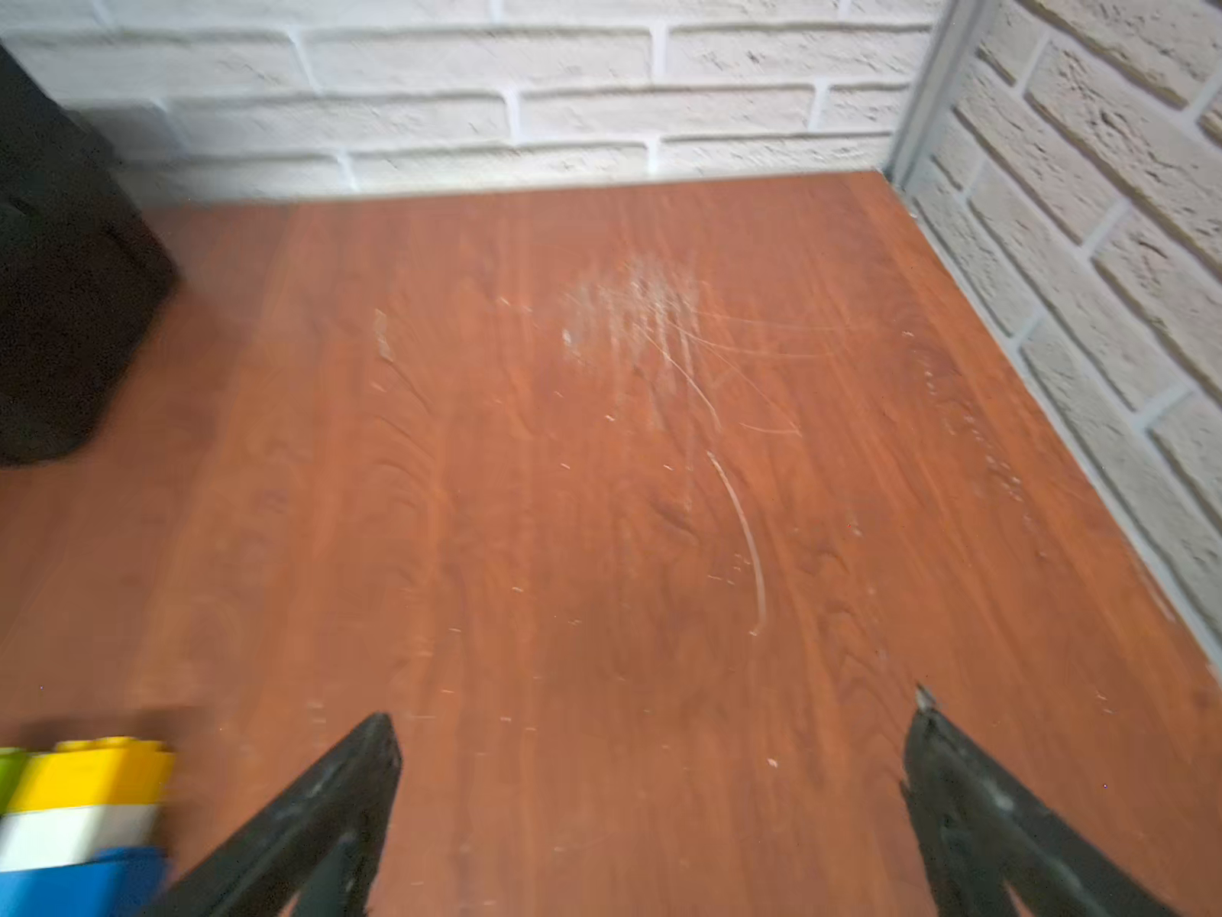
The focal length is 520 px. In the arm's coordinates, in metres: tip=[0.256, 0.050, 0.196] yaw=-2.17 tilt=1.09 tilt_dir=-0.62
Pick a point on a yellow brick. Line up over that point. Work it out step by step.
Yellow brick: pixel (107, 772)
Spot straight below the gripper: (656, 815)
Gap right in the picture ≈ -0.245 m
Gap up in the picture ≈ 0.012 m
Picture right, in the arm's axes = (cos(yaw), sin(yaw)) = (cos(-2.17), sin(-2.17)) = (-0.564, -0.826)
Picture up, in the arm's axes = (-sin(yaw), cos(yaw)) = (0.826, -0.564)
Move = gap right × picture right + gap up × picture up = -0.245 × (-0.564, -0.826) + 0.012 × (0.826, -0.564) = (0.148, 0.196) m
Target = tip + move = (0.256, 0.050) + (0.148, 0.196) = (0.404, 0.246) m
Distance to move = √(0.148² + 0.196²) = 0.246 m
Lined up to begin with (within 0.02 m)? 0.246 ≥ 0.02, so no
